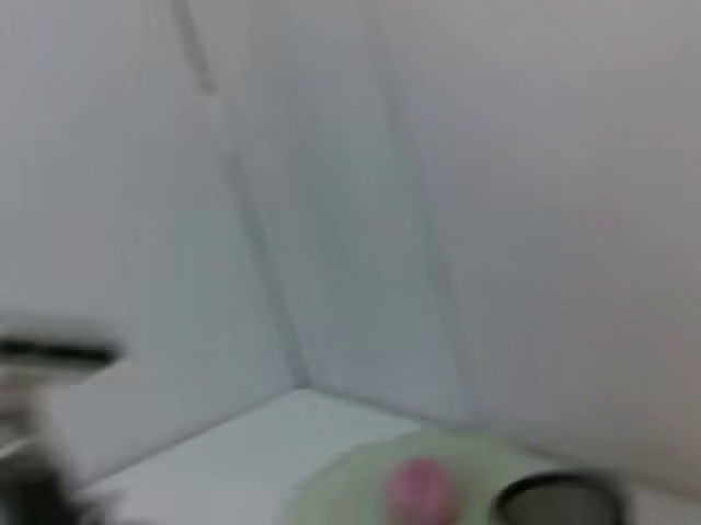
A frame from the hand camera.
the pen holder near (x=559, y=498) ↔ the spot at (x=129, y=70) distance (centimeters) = 79.7
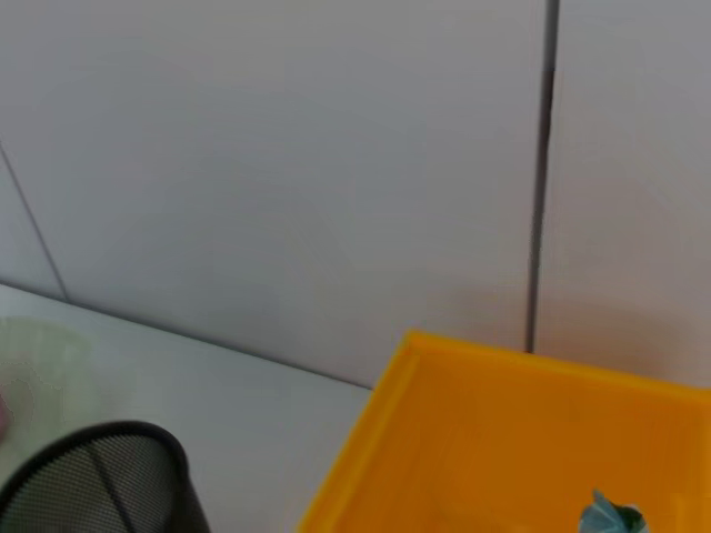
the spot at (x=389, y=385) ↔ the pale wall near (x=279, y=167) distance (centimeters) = 14.8
